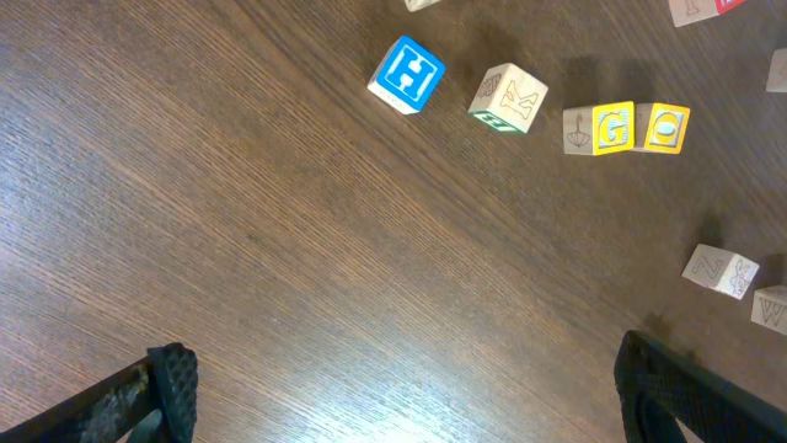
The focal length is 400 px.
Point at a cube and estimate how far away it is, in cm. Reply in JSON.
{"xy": [408, 74], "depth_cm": 21.7}
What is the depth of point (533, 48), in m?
0.26
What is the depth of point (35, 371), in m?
0.23
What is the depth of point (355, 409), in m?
0.29
